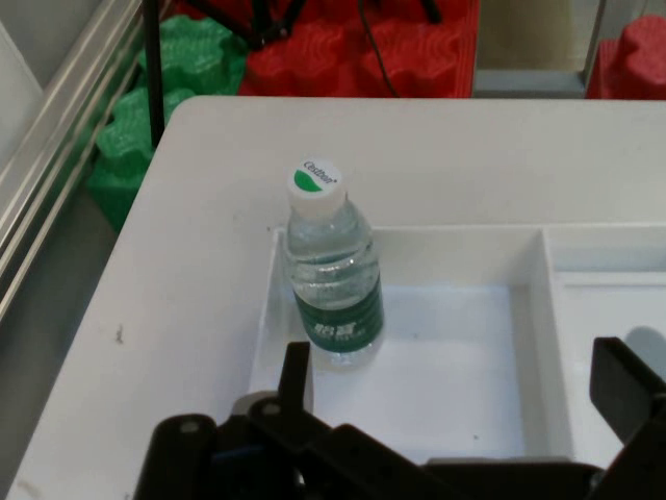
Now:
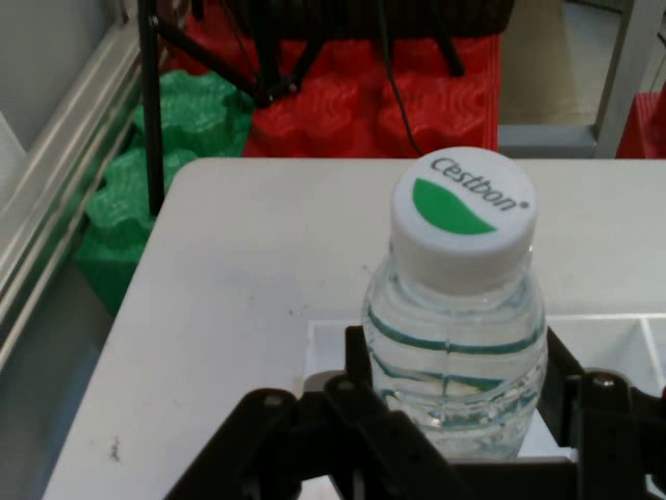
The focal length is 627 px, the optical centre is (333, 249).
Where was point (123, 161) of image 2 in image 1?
[129, 99]
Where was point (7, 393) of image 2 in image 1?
[31, 303]
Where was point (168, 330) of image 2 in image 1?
[164, 242]
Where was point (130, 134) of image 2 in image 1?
[136, 74]
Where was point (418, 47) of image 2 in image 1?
out of view
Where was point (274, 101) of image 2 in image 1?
[266, 45]
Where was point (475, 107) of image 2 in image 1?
[448, 52]
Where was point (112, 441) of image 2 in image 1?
[118, 327]
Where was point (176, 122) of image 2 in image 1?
[177, 63]
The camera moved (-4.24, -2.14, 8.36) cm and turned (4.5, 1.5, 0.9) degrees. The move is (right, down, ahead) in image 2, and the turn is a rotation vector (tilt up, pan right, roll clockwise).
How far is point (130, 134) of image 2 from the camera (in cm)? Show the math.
Same point in image 1: (136, 74)
Lens distortion: small
With the camera's turn undone = (136, 74) rotated by (-4.5, -1.5, -0.9) degrees = (119, 128)
Parallax in x = 119 − 130 = -11 px
Pixels from centre = 119 − 333 = -214 px
Depth = (focal length × move right − pixels from centre × move ahead) ÷ parallax = (627 × (-4.24) − (-214) × 8.36) ÷ (-11) = (-2658.48 − (-1789.04)) ÷ (-11) = -869.44 ÷ (-11) = 79.0 cm
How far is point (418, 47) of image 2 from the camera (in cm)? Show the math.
Same point in image 1: out of view, so can't triangulate
Depth ≈ 77.4 cm
